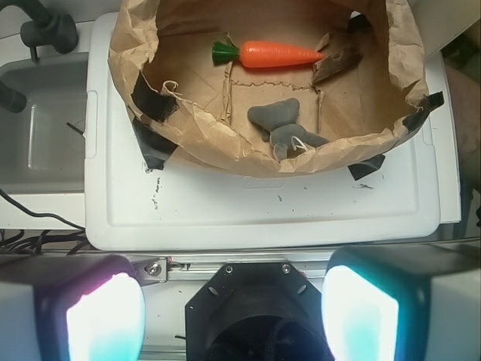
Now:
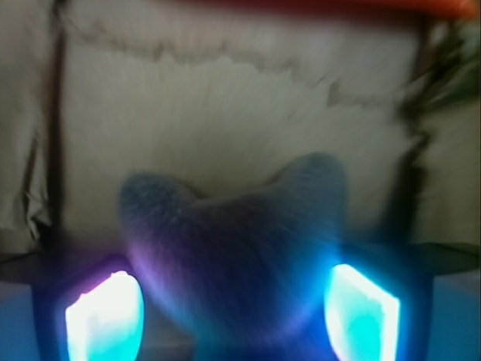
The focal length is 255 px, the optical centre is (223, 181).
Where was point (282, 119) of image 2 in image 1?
[281, 94]
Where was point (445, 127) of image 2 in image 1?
[328, 88]
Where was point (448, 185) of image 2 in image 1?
[336, 103]
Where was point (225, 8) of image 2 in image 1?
[264, 74]
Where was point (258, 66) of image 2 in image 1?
[273, 84]
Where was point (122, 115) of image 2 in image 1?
[244, 98]
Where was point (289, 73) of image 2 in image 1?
[281, 84]
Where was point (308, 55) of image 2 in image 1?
[284, 80]
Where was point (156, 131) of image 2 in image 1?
[252, 101]
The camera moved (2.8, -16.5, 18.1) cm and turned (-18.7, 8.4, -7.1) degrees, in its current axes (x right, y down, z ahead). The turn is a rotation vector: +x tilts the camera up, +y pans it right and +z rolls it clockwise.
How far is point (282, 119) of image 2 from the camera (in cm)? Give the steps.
Match in image 1: (281, 94)
Lens distortion: small
Corrected for the turn = (281, 94) rotated by (18.7, -8.4, 7.1) degrees = (267, -3)
Shift in y = -3 - 119 = -122 px
Pixels from centre = -3 - 181 = -184 px
Depth = (focal length * move down - pixels from centre * move ahead) / shift = (255 * (-16.5) - (-184) * 18.1) / (-122) = (-4207.5 - (-3330.4)) / (-122) = -877.1 / (-122) = 7.2 cm
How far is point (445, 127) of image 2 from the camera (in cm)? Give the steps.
Match in image 1: (328, 88)
Lens distortion: too large to triangulate
Estimated depth: about 7.4 cm
